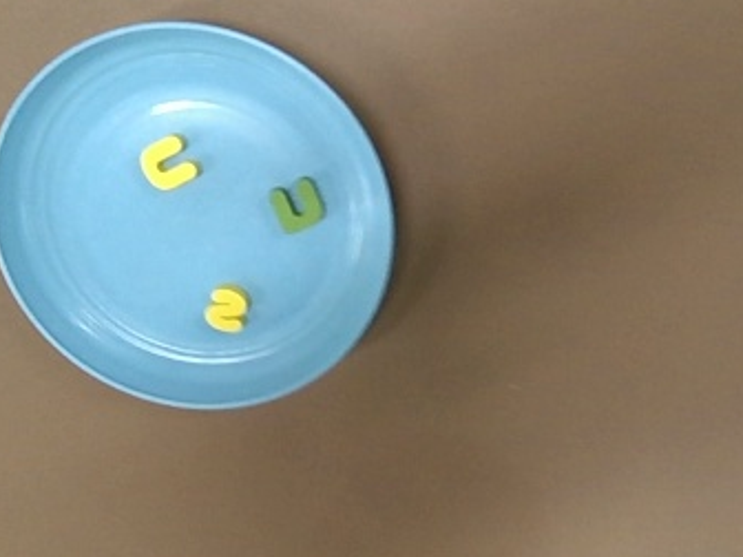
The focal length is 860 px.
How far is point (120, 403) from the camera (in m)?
0.483
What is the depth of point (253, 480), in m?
0.505
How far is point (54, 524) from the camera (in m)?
0.514
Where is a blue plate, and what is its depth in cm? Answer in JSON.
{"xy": [120, 246], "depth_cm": 44.1}
